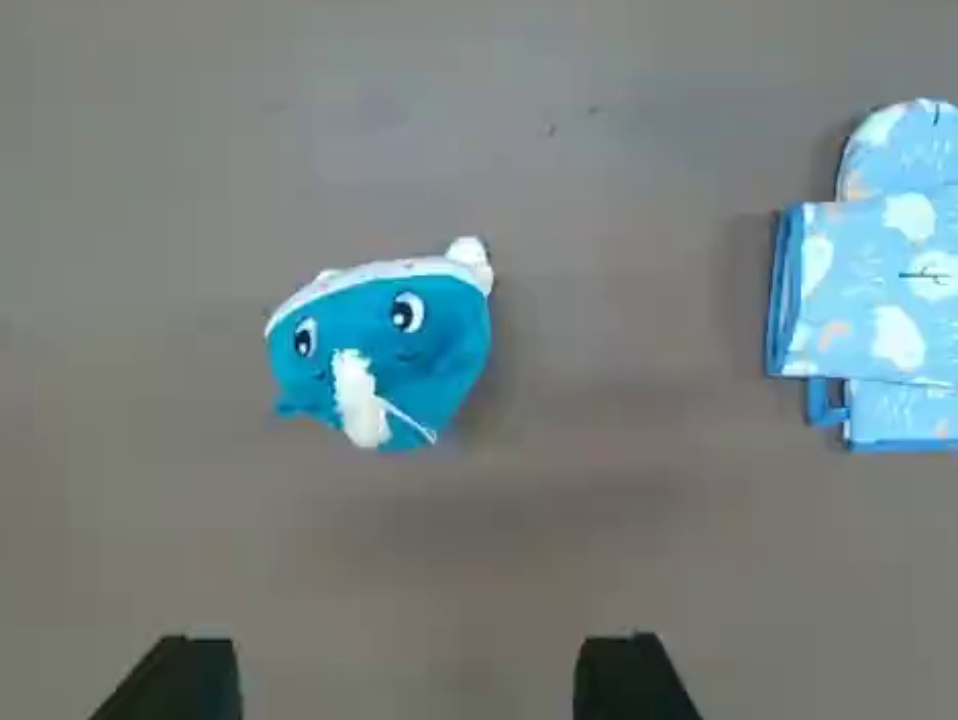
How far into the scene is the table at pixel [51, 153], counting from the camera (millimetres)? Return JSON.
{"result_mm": 594}

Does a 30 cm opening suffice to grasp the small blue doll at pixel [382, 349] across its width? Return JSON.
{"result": true}

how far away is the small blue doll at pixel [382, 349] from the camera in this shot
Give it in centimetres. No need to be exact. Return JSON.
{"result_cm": 44}

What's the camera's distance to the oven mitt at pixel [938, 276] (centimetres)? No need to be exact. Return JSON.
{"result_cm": 57}

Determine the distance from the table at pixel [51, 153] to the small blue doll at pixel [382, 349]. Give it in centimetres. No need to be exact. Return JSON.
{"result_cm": 35}

